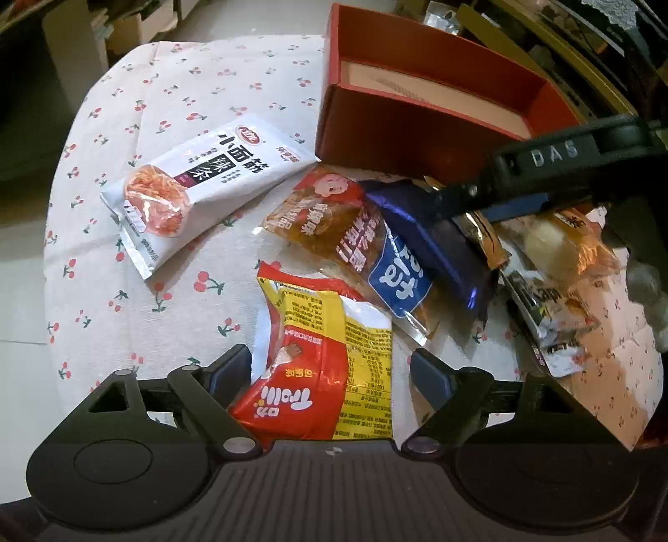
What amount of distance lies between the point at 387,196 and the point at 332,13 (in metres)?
0.20

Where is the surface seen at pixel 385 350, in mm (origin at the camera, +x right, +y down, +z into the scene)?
(24, 33, 143)

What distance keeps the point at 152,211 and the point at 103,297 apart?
6.1cm

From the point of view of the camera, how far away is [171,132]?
0.20 metres

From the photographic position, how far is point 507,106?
1.050 feet

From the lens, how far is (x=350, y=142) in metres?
0.20

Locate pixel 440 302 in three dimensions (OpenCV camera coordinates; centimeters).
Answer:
(6.6, 1.3, 18.5)

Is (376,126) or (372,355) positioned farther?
(376,126)

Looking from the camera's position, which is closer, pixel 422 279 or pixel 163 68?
pixel 422 279

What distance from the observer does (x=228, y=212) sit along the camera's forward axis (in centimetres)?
17.8

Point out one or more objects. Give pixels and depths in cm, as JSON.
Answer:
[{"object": "white noodle-stick packet", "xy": [201, 184], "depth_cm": 16.6}, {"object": "red open box", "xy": [422, 125], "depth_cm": 17.8}, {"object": "orange-and-blue packet", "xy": [355, 238], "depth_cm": 17.3}, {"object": "black-and-white packet", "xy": [547, 317], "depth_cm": 16.9}, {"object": "dark blue packet", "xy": [434, 238], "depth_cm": 16.6}, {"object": "red-and-yellow packet", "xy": [326, 367], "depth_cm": 12.4}]

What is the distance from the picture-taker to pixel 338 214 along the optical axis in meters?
0.17

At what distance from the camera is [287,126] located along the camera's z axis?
0.745 feet

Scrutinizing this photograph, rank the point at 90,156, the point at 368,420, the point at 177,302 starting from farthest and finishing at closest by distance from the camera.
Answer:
the point at 90,156 > the point at 177,302 > the point at 368,420

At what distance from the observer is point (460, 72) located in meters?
0.29

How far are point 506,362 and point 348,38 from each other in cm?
34.0

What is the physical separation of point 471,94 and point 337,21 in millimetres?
202

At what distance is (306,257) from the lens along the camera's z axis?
18.2 centimetres
